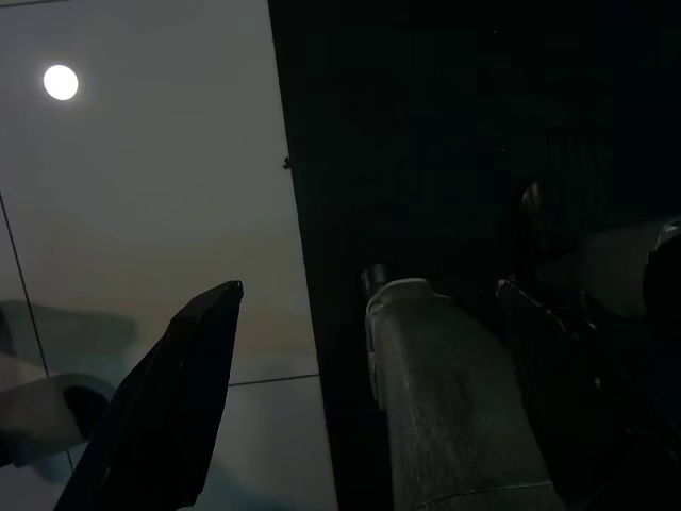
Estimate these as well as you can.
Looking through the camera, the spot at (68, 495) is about 0.060 m away.
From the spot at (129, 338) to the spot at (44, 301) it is 0.133 m.
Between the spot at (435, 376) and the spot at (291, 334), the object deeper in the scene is the spot at (291, 334).
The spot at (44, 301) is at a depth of 0.639 m.
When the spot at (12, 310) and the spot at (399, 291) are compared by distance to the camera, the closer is the spot at (399, 291).
